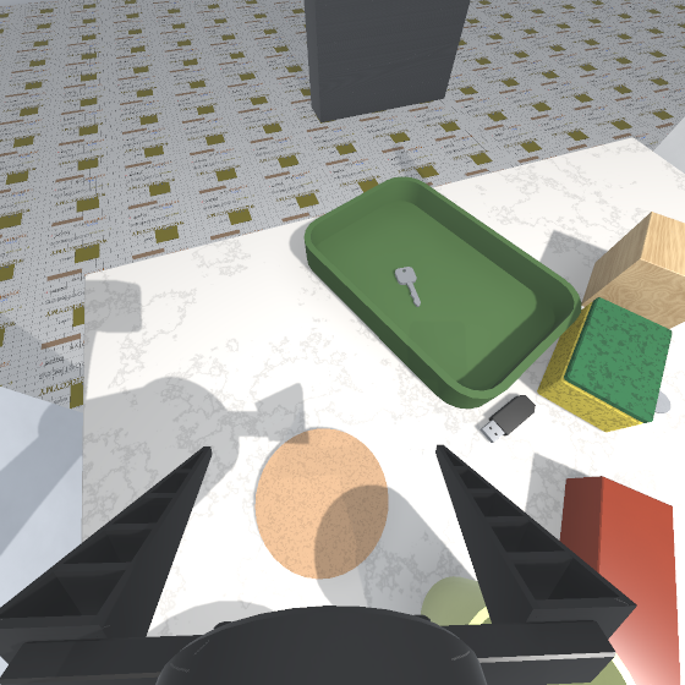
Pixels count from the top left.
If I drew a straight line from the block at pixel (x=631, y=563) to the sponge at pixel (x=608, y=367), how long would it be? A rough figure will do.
Approximately 12 cm
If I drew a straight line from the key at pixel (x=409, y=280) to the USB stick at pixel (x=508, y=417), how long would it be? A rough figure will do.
Approximately 15 cm
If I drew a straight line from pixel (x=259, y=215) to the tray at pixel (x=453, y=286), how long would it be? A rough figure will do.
Approximately 131 cm
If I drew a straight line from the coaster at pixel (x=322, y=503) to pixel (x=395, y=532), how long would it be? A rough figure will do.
Approximately 5 cm
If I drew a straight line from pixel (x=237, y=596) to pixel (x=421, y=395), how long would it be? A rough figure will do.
Approximately 18 cm
